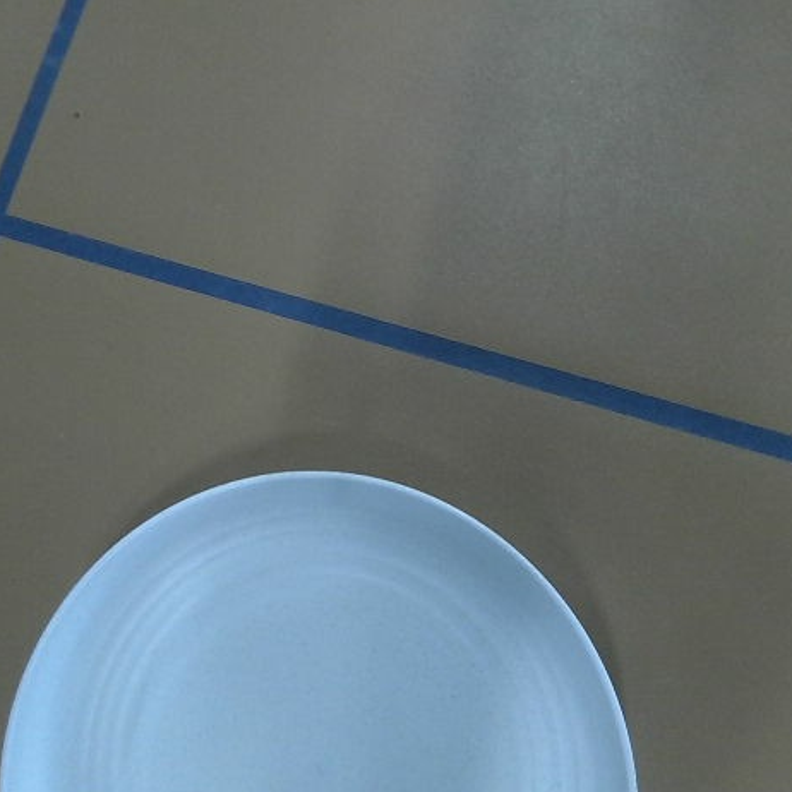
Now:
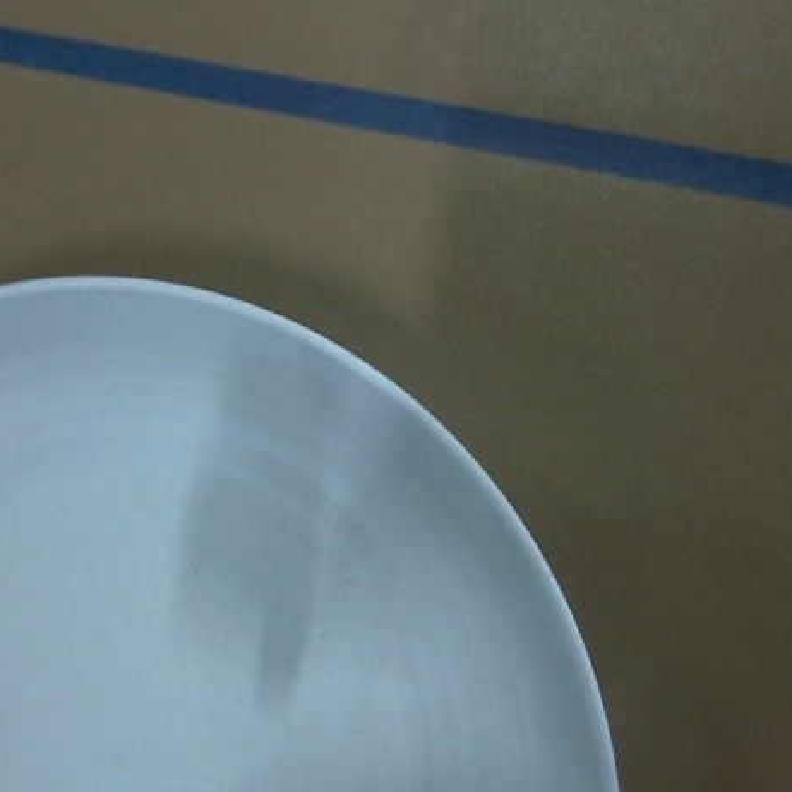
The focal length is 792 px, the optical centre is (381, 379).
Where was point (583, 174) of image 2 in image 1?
[622, 416]
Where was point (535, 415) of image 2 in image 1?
[587, 563]
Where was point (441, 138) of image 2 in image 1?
[536, 386]
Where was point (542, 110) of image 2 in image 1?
[599, 375]
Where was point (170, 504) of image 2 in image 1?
[363, 607]
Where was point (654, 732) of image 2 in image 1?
[652, 763]
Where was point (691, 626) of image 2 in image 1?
[677, 699]
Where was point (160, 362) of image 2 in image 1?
[368, 522]
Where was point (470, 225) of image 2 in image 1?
[552, 442]
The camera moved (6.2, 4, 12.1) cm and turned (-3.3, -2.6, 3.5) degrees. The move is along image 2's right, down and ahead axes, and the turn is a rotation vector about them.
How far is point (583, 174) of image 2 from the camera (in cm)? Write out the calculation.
In image 1: (622, 416)
Lens distortion: small
Without the rotation = (622, 416) rotated by (3.3, 2.6, -3.5) degrees = (662, 354)
Disparity in y = 354 - 174 = 180 px
Pixels from centre = 354 - 379 = -25 px
Depth = (focal length × move down - pixels from centre × move ahead) / disparity = (792 × 4 - (-25) × 12.1) / 180 = (3168 - (-302.5)) / 180 = 3470.5 / 180 = 19.3 cm
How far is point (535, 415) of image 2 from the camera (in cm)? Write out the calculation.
In image 1: (587, 563)
Lens distortion: small
Without the rotation = (587, 563) rotated by (3.3, 2.6, -3.5) degrees = (633, 504)
Disparity in x = 633 - 535 = 98 px
Pixels from centre = 633 - 381 = 252 px
Depth = (focal length × move right - pixels from centre × move ahead) / disparity = (792 × 6.2 - 252 × 12.1) / 98 = (4910.4 - 3049.2) / 98 = 1861.2 / 98 = 19.0 cm
